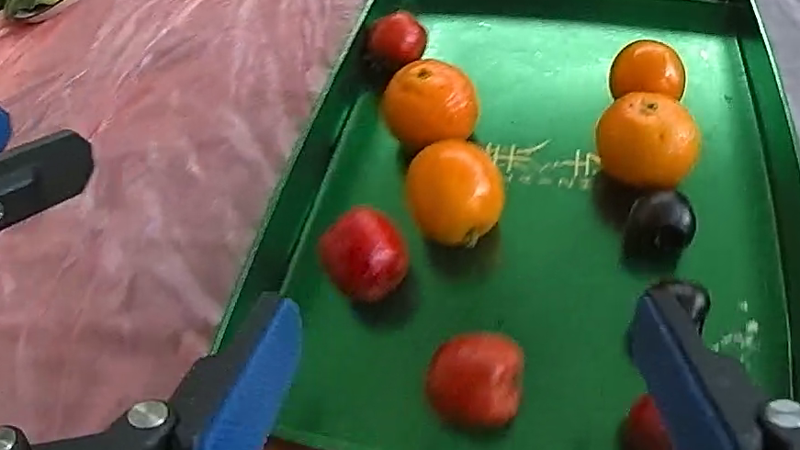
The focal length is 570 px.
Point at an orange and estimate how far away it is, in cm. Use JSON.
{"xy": [455, 183], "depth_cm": 21.8}
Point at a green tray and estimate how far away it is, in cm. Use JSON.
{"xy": [536, 21], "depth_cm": 33.1}
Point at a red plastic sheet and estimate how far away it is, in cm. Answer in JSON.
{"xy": [189, 87], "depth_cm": 32.5}
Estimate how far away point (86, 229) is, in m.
0.26
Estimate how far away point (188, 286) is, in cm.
23.0
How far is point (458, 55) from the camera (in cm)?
31.7
